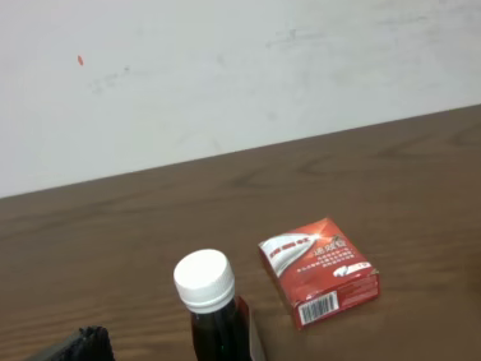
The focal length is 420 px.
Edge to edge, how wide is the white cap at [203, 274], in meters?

0.030 m

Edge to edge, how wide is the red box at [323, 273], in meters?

0.067 m

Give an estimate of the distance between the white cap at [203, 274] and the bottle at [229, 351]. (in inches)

1.9 in

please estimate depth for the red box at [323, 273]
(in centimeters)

31.7 cm

